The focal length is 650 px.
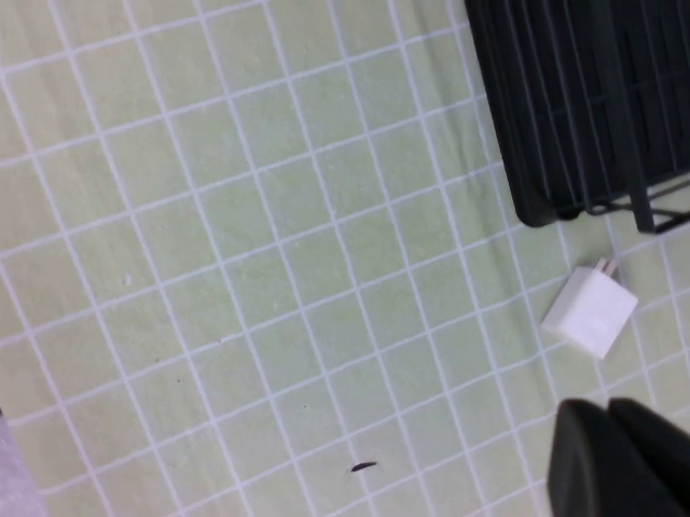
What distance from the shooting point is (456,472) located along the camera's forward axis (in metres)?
0.49

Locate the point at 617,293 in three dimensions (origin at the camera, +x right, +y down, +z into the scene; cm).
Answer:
(19.7, 1.5, 47.2)

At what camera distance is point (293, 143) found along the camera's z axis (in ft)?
1.40

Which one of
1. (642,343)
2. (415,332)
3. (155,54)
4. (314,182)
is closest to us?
(155,54)

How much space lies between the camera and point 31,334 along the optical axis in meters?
0.40

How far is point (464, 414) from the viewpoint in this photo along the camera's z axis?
482 mm

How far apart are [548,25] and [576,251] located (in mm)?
164

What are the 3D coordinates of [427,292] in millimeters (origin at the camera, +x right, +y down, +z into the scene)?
(60, 14, 464)

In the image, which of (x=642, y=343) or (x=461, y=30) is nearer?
(x=461, y=30)

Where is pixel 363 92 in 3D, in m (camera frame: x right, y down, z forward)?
(0.014, -0.121, 0.436)

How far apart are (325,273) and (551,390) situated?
200 mm

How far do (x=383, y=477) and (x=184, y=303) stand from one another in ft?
0.62

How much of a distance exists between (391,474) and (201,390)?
151 mm

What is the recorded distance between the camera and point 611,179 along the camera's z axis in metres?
0.45

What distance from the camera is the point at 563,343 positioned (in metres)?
0.50

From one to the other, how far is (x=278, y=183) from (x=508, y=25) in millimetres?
180

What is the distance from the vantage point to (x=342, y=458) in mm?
461

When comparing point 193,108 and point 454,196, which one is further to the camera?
point 454,196

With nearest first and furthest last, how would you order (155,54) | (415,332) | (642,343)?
(155,54), (415,332), (642,343)

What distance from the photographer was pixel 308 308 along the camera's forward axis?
1.453 ft

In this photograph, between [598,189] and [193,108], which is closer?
[193,108]

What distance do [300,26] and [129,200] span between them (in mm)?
155

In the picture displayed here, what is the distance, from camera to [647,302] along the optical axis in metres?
0.51
